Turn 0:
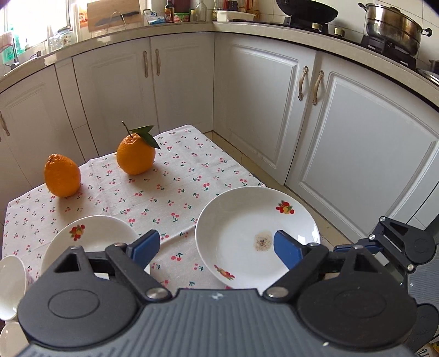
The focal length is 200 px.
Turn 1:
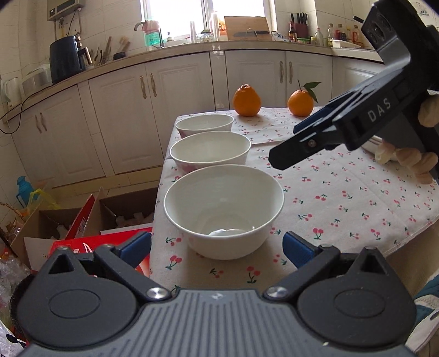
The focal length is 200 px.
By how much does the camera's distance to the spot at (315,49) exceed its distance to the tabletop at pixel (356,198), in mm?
750

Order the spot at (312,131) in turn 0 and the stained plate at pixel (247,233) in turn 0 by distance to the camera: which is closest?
stained plate at pixel (247,233) in turn 0

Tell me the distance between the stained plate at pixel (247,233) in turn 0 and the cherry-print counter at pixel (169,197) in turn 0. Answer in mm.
153

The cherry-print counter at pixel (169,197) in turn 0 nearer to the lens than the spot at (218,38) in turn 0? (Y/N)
Y.

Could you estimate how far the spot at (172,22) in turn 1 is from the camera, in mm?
1270

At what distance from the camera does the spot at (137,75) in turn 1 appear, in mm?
1002

